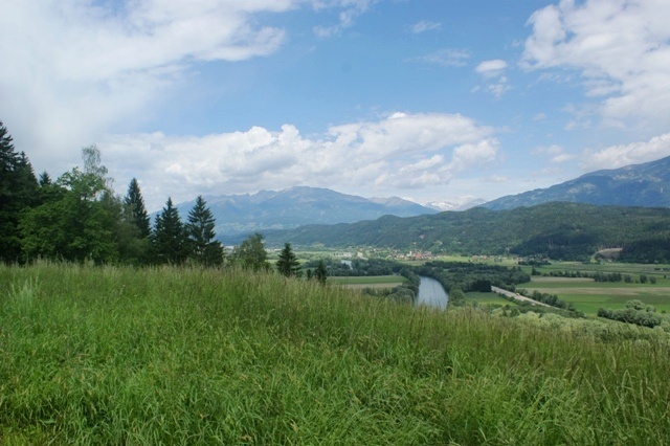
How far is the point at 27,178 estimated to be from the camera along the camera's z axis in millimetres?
36656

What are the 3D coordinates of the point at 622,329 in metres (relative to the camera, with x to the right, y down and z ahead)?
(3.82, 1.41, 5.21)

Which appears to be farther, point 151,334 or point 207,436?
point 151,334

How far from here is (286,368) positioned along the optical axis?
13.0ft

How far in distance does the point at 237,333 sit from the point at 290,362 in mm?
1109

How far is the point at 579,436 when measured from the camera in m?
2.79

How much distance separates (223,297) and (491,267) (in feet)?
136

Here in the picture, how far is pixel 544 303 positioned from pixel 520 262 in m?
41.2

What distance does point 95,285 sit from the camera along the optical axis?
738cm

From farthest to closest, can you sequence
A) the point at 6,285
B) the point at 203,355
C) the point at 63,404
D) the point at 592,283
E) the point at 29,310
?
the point at 592,283 → the point at 6,285 → the point at 29,310 → the point at 203,355 → the point at 63,404

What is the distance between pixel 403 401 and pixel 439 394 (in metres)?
0.33

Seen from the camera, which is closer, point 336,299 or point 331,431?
point 331,431

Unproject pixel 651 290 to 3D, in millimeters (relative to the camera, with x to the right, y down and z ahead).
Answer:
(19826, 4227, 24547)

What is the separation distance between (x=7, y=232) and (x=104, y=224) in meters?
7.05

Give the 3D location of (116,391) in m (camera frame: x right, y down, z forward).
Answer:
(-1.97, 1.51, 3.53)

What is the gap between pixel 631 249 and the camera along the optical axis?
157 ft

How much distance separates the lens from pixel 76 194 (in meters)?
30.7

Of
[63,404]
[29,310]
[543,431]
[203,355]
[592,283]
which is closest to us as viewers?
[543,431]

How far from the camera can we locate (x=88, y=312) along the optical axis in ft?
18.7

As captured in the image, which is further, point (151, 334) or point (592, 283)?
point (592, 283)

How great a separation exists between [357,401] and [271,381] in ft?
2.66

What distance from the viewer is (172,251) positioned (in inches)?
1993

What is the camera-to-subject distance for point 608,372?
402cm
